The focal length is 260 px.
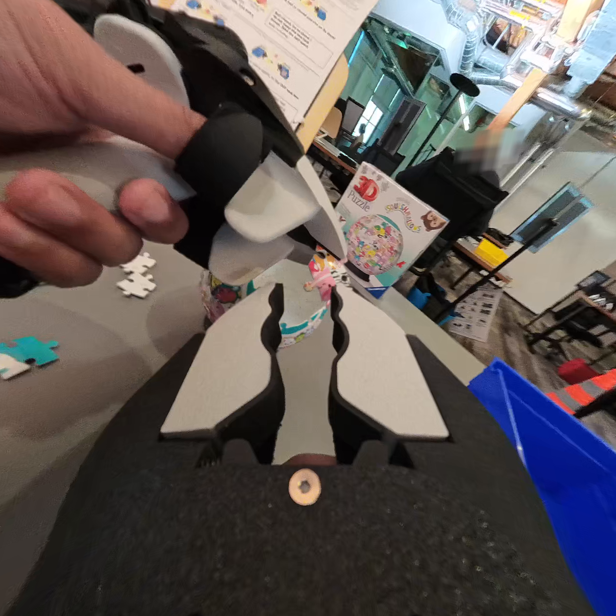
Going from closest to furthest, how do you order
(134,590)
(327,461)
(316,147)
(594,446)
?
1. (134,590)
2. (327,461)
3. (594,446)
4. (316,147)

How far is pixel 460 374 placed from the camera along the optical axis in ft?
1.624

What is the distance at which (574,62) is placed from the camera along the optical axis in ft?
9.480

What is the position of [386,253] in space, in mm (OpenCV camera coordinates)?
(156, -108, 515)

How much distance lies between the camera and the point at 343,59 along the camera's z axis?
479mm

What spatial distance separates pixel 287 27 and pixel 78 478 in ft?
2.225

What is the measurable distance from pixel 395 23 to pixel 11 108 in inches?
246.46

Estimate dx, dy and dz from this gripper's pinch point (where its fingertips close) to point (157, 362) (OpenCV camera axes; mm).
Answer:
(-131, 58, 83)

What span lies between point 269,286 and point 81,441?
166 mm

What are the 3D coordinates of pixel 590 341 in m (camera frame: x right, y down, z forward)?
(3.733, 0.448, 3.419)

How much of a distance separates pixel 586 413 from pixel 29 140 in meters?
3.397

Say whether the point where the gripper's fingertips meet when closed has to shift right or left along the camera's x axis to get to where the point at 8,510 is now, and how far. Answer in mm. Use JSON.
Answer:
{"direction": "left", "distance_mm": 154}

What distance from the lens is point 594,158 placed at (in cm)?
464.3

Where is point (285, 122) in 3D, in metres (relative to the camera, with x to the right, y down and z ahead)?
(-0.011, -0.087, 0.120)

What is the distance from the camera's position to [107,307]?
23.9 cm

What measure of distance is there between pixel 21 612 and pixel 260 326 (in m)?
0.073

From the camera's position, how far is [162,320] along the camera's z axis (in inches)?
10.16

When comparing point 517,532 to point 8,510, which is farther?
point 8,510

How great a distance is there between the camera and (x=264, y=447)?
216 millimetres

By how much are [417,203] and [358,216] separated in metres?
0.110

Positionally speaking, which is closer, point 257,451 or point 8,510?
point 8,510

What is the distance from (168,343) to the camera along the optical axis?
0.243m

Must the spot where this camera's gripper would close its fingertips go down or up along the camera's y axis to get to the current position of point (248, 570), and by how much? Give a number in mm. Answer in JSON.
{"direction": "down", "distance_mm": 50}

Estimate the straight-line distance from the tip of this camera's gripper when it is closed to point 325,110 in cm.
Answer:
50.0

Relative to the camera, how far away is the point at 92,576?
0.039m

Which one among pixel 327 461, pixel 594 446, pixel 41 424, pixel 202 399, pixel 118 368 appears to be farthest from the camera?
pixel 594 446

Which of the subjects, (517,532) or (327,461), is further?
(327,461)
